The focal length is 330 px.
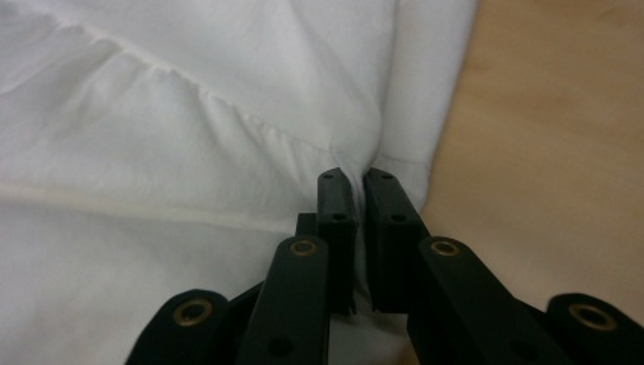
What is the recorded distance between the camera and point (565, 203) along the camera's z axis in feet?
0.37

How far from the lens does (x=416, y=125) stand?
11.6 cm

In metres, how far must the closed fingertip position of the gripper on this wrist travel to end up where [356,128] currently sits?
0.03

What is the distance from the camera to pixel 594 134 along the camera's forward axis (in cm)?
12.5

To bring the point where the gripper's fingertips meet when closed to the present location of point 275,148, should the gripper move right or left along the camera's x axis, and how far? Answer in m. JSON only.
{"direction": "left", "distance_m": 0.025}

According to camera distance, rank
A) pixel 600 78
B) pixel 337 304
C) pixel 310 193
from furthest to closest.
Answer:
1. pixel 600 78
2. pixel 310 193
3. pixel 337 304

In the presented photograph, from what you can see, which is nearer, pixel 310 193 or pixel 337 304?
pixel 337 304

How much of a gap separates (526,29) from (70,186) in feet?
0.64

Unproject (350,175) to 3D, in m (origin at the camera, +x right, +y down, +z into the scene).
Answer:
(0.008, -0.002, 0.096)

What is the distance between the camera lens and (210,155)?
11.2cm

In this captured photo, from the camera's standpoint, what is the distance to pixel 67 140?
4.71 inches

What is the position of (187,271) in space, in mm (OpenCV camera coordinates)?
(-39, 26, 96)

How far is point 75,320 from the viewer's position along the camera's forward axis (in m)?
0.09

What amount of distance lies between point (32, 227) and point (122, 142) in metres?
0.04

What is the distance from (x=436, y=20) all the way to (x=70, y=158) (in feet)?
0.51

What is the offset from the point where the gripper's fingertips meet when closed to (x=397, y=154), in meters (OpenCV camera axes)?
(0.017, -0.016, 0.002)

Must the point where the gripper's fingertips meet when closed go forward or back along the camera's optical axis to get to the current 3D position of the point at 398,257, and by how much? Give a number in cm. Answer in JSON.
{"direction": "back", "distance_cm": 3.7}

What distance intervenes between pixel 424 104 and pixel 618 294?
0.08 metres

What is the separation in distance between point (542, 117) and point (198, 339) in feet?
0.47

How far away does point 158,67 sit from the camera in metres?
0.15

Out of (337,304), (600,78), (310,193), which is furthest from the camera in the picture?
(600,78)

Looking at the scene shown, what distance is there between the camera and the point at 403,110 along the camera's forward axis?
0.398 ft

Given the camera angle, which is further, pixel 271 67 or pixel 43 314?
pixel 271 67

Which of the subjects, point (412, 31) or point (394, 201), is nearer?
point (394, 201)

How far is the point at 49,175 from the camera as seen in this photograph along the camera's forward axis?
0.359 ft

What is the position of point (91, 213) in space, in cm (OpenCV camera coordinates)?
(-7.4, 1.0, 10.5)
